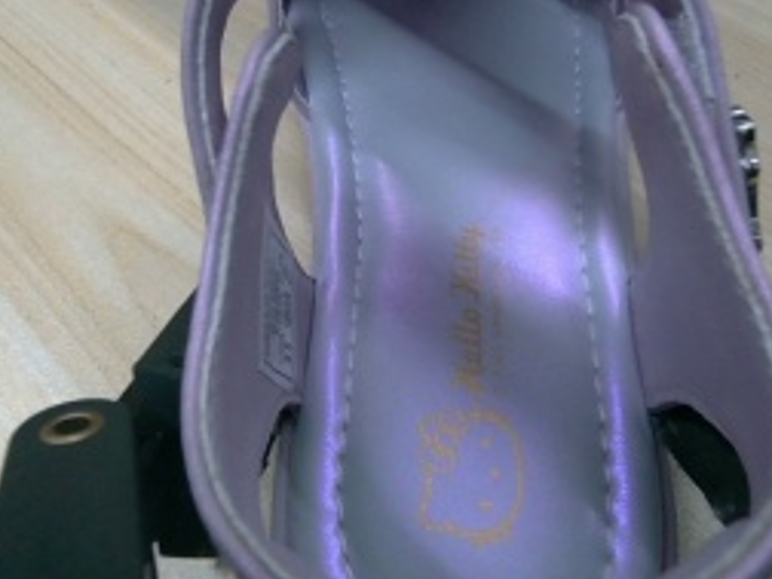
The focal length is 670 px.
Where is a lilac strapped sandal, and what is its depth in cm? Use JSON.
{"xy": [528, 329], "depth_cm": 9.3}
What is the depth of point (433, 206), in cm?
9.7
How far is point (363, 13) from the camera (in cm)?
11.5
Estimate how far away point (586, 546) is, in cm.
8.1
